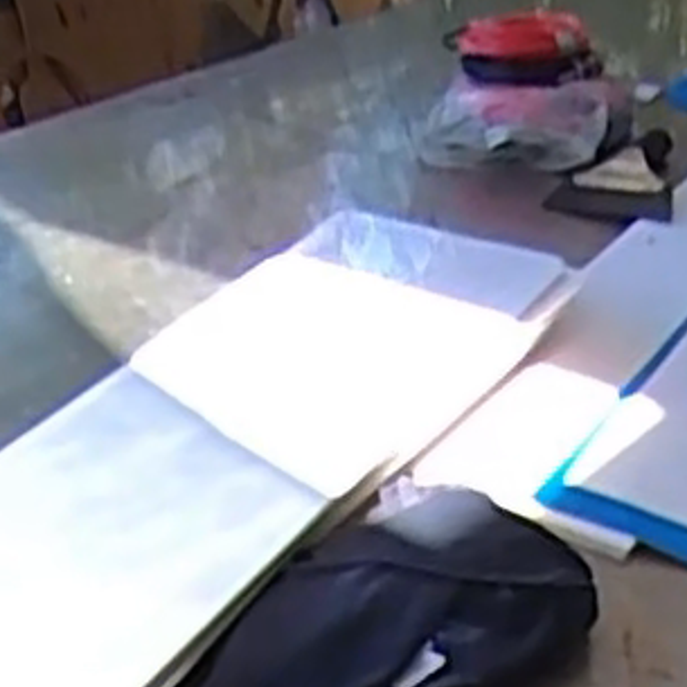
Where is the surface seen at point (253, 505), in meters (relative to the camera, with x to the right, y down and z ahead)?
(-0.055, 0.099, 0.914)

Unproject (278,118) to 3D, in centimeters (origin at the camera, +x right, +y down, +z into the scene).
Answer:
(-7.4, -25.4, 173.8)

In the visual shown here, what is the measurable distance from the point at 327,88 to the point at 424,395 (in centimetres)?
68.5

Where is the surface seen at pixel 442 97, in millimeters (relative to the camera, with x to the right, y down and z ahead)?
(100, -247, 1559)

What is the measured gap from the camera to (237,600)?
0.833m

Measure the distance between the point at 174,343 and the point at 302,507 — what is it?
26.2 cm

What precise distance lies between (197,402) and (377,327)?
6.17 inches

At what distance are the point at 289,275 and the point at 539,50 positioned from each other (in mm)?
577

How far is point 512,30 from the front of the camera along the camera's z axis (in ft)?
5.421

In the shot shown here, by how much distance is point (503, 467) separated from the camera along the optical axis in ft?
3.460

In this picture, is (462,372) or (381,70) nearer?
(462,372)

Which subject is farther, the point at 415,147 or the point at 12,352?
the point at 415,147

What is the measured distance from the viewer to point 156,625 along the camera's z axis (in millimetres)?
810

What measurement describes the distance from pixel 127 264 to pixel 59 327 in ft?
0.412

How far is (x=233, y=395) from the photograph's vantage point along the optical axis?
1.125m

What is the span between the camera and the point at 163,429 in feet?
3.322

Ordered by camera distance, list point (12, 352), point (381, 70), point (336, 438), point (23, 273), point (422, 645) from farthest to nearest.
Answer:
point (381, 70), point (23, 273), point (12, 352), point (336, 438), point (422, 645)

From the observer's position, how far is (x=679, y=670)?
897 mm

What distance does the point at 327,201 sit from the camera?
1.563 meters

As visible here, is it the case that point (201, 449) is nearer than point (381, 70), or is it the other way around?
point (201, 449)

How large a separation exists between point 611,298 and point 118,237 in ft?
1.657

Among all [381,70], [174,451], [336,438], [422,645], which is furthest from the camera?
[381,70]

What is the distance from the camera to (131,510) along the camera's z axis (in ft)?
3.000
